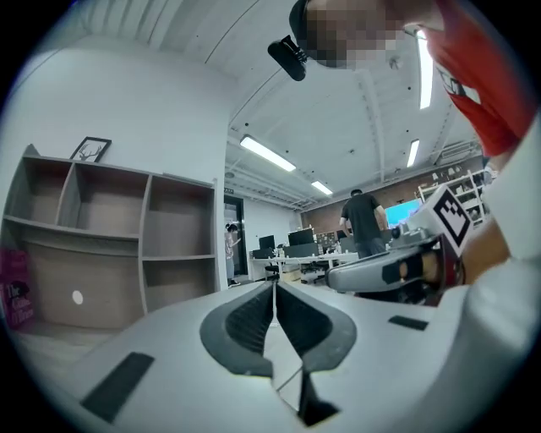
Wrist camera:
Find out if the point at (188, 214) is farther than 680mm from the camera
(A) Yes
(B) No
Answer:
B
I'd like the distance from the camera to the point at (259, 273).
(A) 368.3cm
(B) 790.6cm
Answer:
A
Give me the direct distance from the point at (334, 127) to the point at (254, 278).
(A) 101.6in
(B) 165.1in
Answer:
B
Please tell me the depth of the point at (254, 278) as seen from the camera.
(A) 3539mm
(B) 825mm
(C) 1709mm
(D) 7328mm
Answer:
A
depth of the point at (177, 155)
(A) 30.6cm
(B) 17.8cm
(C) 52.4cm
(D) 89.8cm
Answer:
C
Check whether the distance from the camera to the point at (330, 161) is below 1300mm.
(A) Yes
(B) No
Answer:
B
